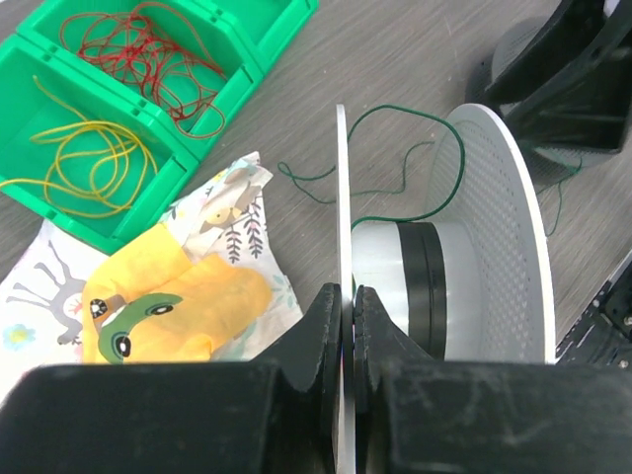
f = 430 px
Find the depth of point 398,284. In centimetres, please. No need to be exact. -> around 18 centimetres
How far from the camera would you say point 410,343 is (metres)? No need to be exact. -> around 0.09 metres
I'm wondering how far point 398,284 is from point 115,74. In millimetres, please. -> around 428 millimetres
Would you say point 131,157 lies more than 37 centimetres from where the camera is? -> yes
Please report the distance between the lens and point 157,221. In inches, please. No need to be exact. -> around 17 inches
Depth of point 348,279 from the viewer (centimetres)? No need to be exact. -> around 13 centimetres
